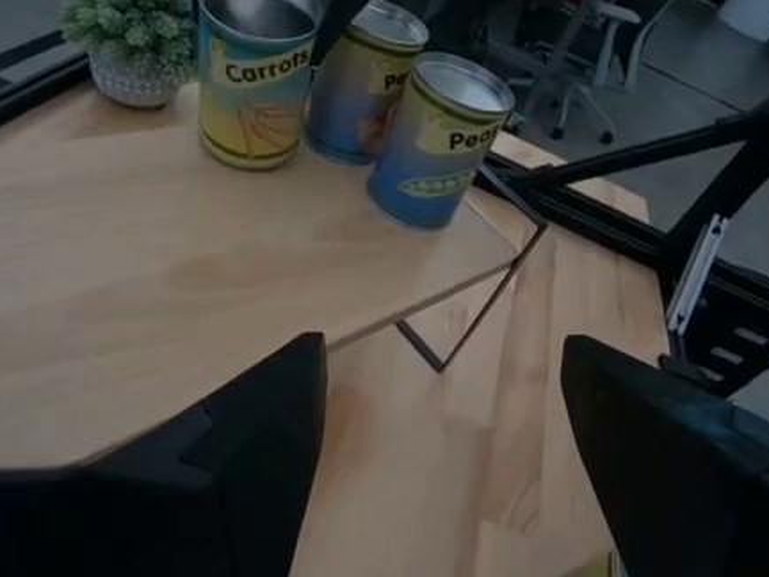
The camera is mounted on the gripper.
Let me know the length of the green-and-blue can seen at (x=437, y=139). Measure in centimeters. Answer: 11.3
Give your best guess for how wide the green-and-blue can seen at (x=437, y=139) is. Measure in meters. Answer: 0.063
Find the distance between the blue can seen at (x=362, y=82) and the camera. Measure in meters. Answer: 0.384
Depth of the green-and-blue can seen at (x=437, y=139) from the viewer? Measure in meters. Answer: 0.354
